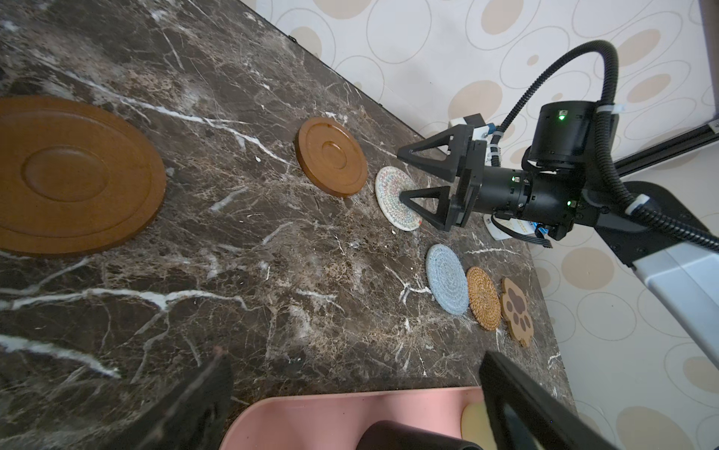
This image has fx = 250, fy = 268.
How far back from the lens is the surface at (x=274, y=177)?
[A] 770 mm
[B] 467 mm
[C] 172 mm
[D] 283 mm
D
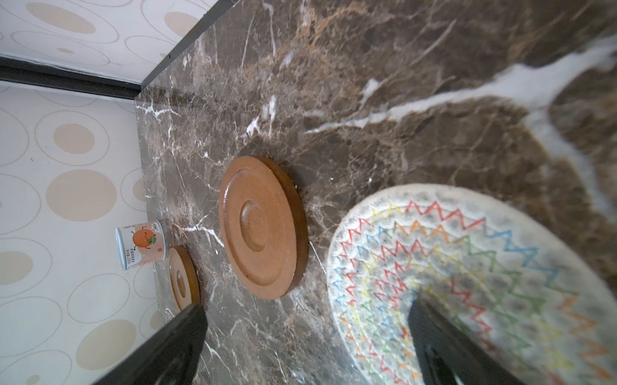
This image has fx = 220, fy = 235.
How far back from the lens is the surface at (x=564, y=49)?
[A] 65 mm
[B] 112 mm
A
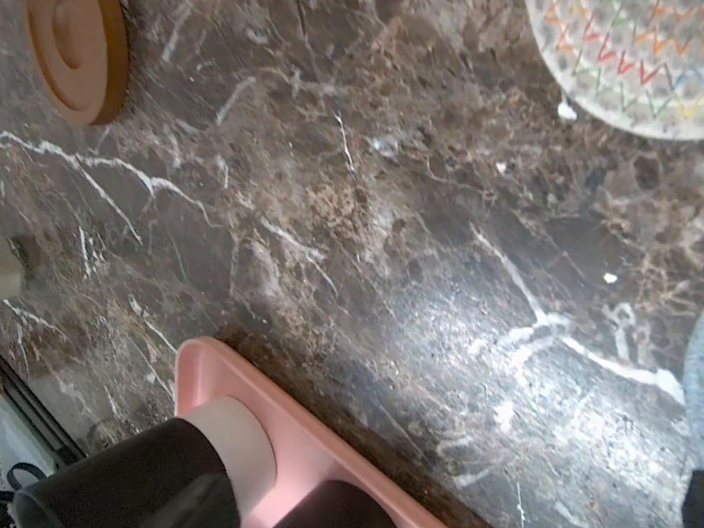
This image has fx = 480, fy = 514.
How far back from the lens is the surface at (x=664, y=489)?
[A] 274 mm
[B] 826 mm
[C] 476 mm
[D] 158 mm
D
